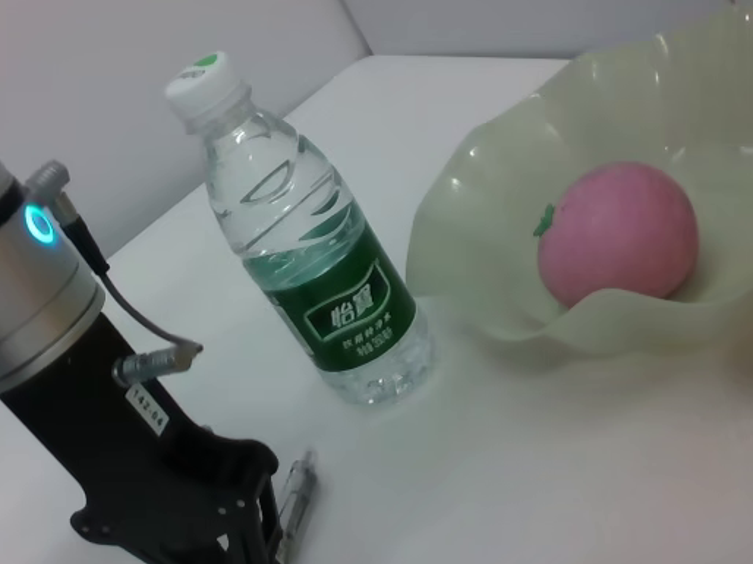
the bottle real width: 58 mm
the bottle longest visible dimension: 179 mm
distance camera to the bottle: 388 mm
